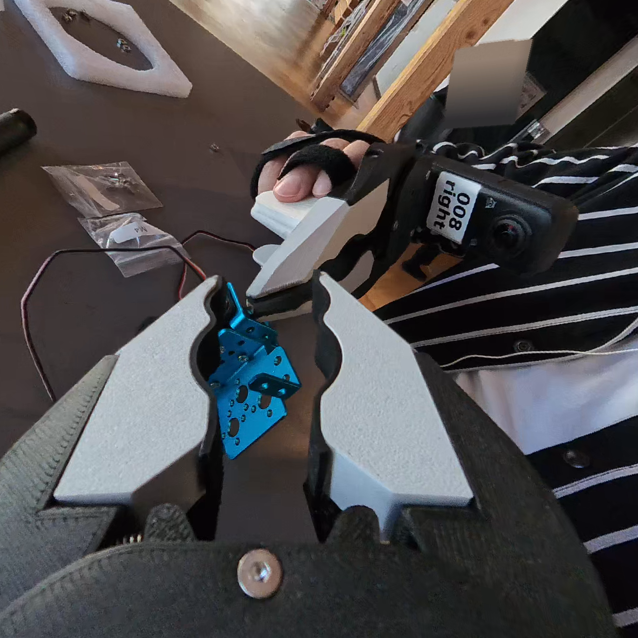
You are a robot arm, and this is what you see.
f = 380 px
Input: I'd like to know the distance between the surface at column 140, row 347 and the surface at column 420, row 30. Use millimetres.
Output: 6454 mm
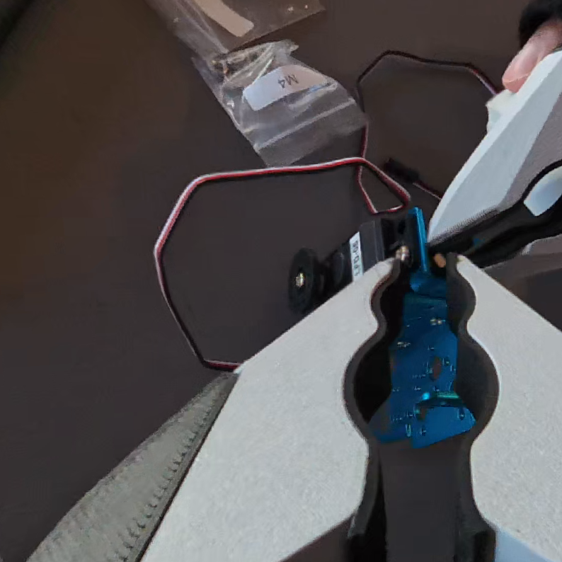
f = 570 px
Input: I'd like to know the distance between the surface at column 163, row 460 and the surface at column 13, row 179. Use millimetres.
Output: 141 mm
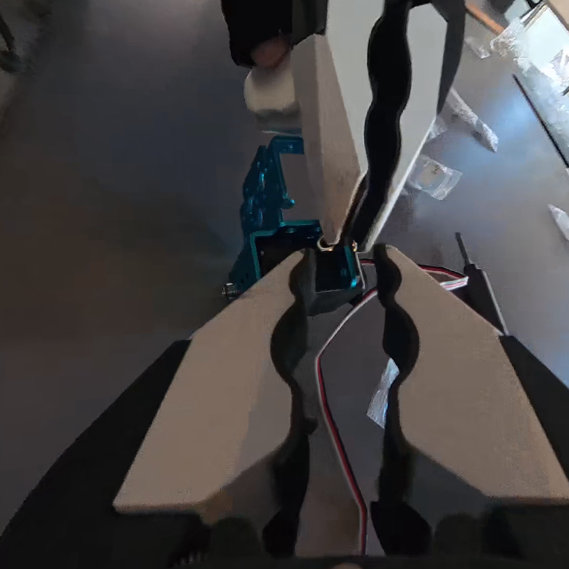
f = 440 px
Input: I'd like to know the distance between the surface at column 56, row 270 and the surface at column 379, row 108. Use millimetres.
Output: 130 mm
